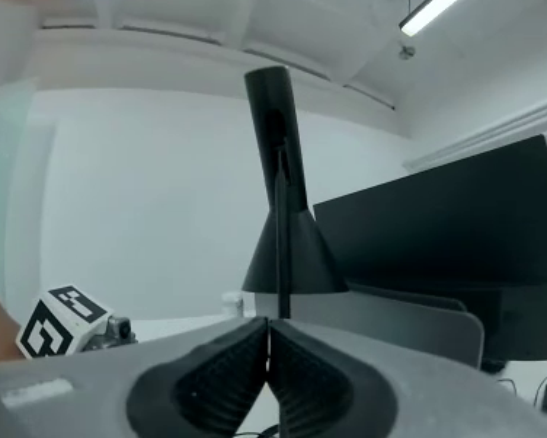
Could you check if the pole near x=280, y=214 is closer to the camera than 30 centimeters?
Yes.
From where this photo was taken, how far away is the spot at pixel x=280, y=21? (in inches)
80.0 inches.
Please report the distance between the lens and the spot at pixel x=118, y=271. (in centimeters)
141.6 centimeters.
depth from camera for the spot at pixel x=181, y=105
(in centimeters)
175.6 centimeters.
